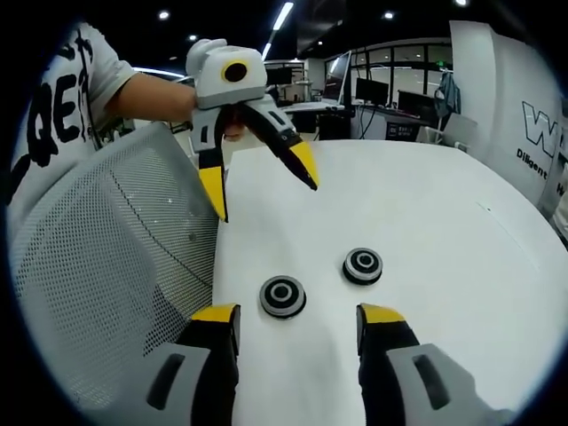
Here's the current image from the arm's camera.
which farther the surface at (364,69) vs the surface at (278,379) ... The surface at (364,69).
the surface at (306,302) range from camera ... 170mm.
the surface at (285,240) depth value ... 241mm.
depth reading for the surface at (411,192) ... 326mm.
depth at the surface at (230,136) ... 222mm.
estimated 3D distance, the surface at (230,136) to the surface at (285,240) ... 156mm.
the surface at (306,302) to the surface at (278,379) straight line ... 81mm.
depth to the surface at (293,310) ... 148mm.
